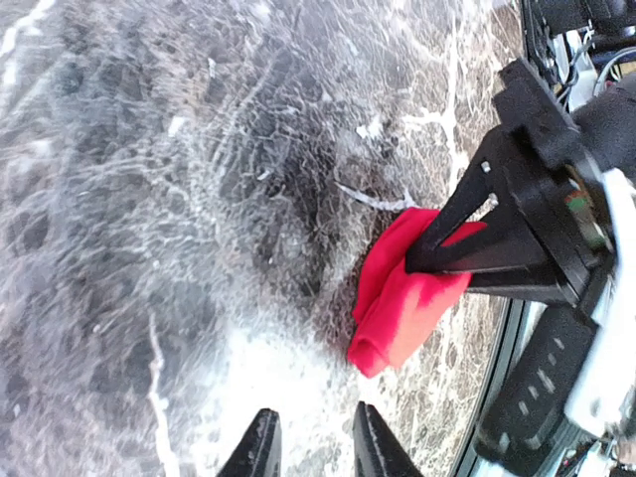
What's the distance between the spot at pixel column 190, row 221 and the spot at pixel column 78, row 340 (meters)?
Looks like 0.062 meters.
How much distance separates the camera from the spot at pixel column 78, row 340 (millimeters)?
The spot at pixel column 78, row 340 sits about 99 millimeters away.
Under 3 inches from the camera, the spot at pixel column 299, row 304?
no
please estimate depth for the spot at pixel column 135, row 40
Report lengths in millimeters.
The camera is 105 millimeters from the spot at pixel column 135, row 40.
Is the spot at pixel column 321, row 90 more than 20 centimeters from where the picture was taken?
no
